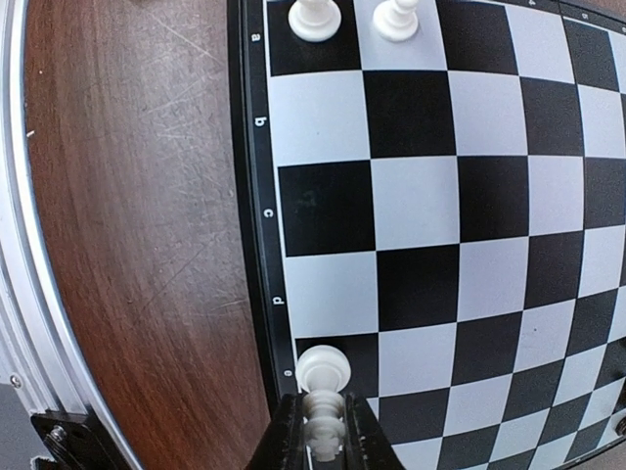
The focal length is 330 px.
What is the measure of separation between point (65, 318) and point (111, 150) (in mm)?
96

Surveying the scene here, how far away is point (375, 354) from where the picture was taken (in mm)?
121

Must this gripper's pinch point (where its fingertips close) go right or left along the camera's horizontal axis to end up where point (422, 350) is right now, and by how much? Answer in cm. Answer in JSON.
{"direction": "right", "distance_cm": 3.9}

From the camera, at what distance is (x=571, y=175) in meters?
0.108

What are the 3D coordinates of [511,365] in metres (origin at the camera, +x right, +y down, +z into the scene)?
(0.086, 0.059, 0.123)

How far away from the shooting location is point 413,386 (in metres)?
0.124

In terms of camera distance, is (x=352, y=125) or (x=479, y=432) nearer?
(x=352, y=125)

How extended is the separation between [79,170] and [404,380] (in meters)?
0.172

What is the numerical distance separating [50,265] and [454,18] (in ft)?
0.722

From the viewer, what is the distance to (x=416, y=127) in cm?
10.7

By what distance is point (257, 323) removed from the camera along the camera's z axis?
0.397ft

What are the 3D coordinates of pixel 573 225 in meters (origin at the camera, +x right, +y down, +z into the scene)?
(0.108, -0.003, 0.112)

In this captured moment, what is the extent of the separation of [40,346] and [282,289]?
163mm

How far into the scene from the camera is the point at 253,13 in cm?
10.0

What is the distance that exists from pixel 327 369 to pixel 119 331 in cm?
10.7

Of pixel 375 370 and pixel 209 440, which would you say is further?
pixel 209 440

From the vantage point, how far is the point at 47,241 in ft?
0.436

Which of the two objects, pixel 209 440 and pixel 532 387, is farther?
pixel 209 440

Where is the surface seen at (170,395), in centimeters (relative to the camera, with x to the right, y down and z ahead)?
(-7.6, 8.4, 14.6)

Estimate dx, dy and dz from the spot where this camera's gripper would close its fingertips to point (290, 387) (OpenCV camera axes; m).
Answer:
(-0.013, 0.008, 0.032)

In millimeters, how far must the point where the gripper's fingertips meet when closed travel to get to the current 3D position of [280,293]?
44

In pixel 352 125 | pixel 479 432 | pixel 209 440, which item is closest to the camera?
pixel 352 125

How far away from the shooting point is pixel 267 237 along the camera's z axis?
0.374 feet

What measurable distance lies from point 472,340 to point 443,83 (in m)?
0.099

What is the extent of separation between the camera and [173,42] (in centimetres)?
11.7

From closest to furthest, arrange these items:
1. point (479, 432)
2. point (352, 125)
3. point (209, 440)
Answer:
point (352, 125) < point (479, 432) < point (209, 440)

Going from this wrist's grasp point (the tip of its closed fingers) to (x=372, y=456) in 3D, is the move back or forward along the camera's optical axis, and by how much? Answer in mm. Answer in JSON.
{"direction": "back", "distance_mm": 32}
